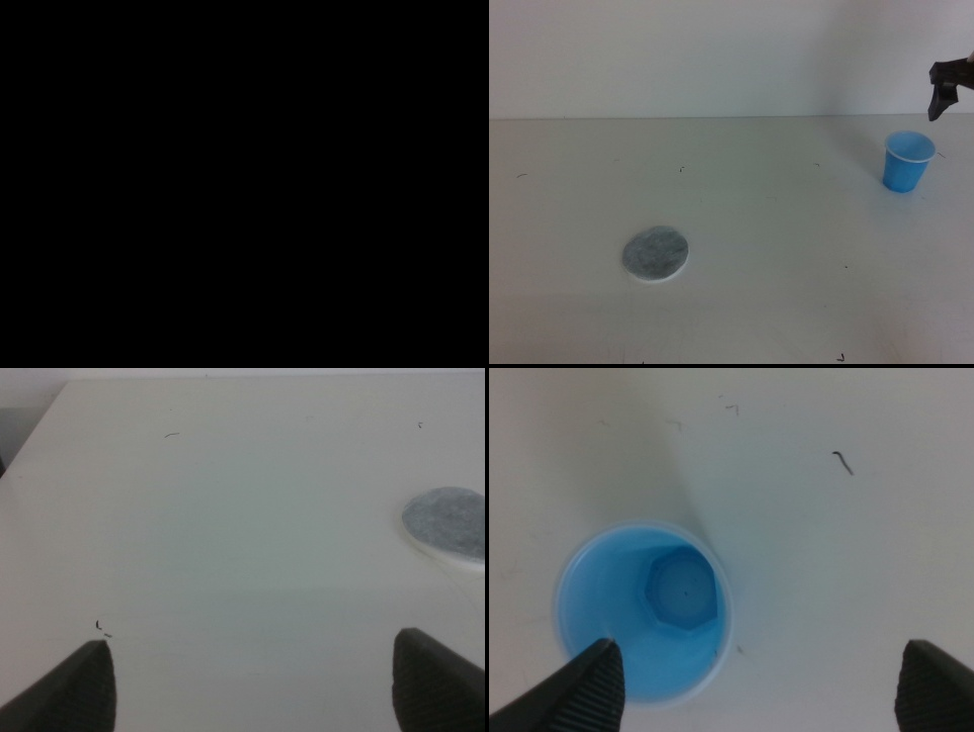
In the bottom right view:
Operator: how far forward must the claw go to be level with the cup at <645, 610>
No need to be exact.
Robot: Close to 12 centimeters.
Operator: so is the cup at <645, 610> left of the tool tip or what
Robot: yep
